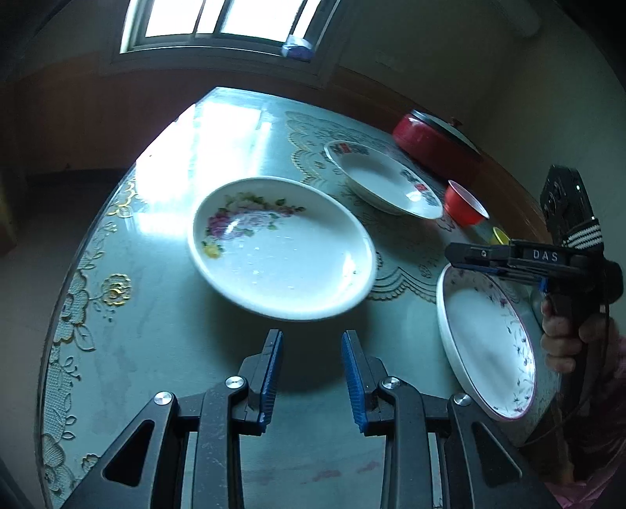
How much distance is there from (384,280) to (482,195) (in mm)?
1589

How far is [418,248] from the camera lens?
0.299m

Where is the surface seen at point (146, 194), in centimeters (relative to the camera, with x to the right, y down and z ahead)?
(-17.0, -8.1, 19.4)

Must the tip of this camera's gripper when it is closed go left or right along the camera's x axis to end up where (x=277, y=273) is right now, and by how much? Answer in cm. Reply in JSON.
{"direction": "left", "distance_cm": 2.6}

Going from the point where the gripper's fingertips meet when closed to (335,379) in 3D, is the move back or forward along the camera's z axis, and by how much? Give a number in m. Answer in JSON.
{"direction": "forward", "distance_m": 0.022}

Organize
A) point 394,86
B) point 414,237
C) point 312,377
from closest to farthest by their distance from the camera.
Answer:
point 312,377
point 414,237
point 394,86

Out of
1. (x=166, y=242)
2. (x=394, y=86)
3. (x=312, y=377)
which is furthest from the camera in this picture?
(x=394, y=86)

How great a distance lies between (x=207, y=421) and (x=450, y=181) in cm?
54.6

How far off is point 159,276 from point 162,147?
0.223 metres

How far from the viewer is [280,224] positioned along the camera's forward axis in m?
0.216

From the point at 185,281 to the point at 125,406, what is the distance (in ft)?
0.324

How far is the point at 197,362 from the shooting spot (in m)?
0.128

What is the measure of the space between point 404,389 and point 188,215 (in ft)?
0.701

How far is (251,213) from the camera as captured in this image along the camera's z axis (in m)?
0.211

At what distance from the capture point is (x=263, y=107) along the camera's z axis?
1.598 ft

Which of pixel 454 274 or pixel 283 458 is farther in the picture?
pixel 454 274

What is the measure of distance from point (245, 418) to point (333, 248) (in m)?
0.175

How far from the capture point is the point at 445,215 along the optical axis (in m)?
0.428

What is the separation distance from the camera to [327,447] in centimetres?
12.0

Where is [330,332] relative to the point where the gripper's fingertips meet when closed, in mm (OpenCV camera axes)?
(14, 10, 44)

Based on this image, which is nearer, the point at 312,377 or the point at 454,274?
the point at 312,377

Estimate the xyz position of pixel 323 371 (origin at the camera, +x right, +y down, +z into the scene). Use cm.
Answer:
(0.8, 6.7, 15.3)

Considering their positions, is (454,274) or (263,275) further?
(454,274)

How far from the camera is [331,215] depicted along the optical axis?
9.12 inches

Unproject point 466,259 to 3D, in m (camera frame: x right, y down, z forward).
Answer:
(0.136, -0.012, 0.181)

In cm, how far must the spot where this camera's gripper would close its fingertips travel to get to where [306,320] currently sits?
1.1

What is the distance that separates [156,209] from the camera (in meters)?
0.187
